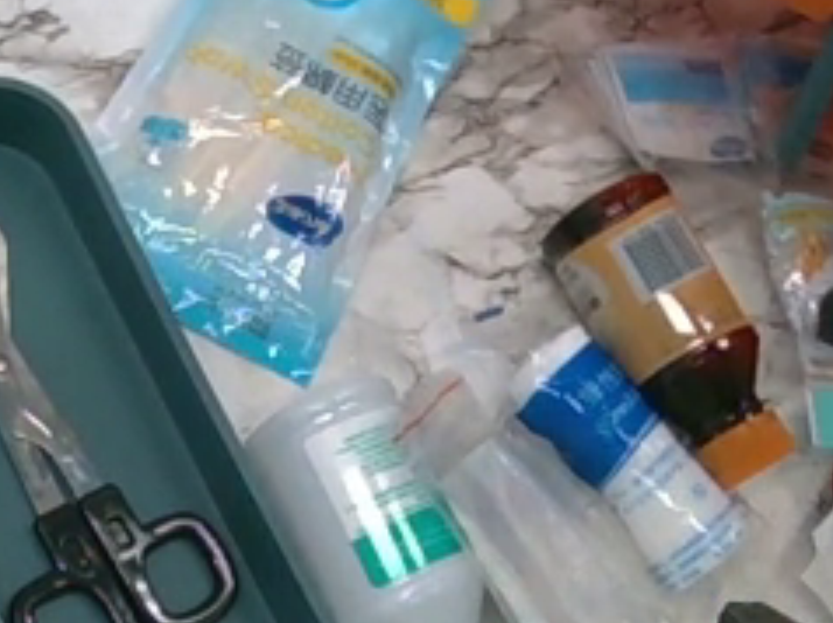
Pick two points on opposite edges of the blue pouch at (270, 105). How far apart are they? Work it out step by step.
Physical size ≈ 8.8 cm
Edge pixels: (149, 49), (404, 167)
Size in pixels = √((404 − 149)² + (167 − 49)²) = 281 px
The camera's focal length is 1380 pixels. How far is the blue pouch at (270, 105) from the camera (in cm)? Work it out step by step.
Depth = focal length × physical size / size in pixels = 1380 × 8.8 / 281 = 43.2 cm
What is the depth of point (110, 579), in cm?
36.8
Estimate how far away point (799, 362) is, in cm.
47.5
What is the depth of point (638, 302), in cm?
42.0
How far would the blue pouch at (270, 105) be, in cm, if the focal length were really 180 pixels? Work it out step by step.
Depth = focal length × physical size / size in pixels = 180 × 8.8 / 281 = 5.6 cm
